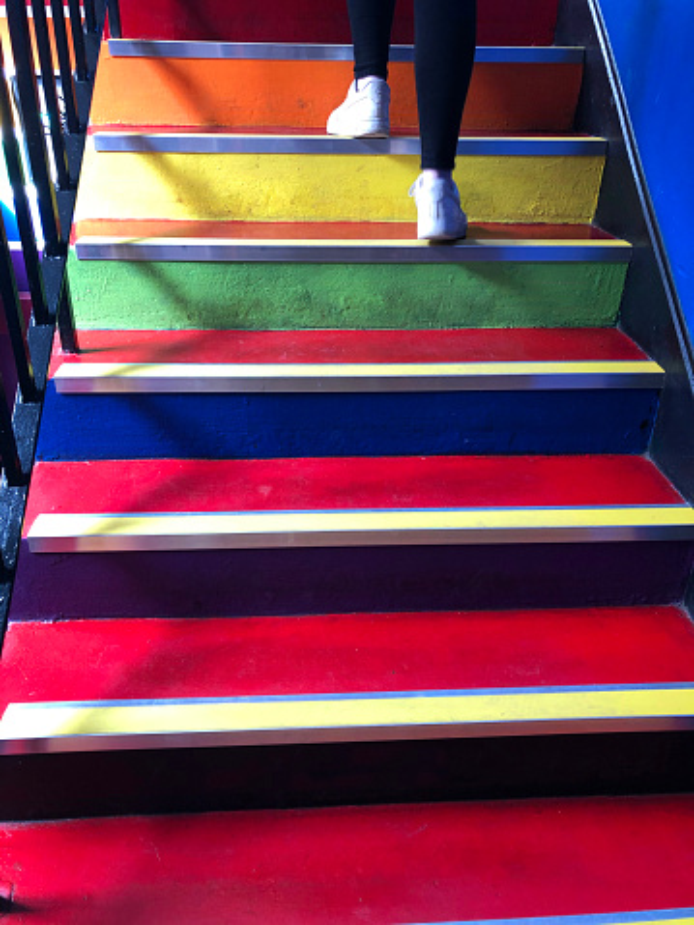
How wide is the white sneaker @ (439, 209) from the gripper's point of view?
About 9 cm
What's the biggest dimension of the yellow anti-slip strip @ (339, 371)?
About 115 cm
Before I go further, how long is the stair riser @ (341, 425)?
About 120 cm
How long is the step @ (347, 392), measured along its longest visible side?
About 119 cm
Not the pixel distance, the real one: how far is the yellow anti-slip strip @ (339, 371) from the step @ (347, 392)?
About 4 cm
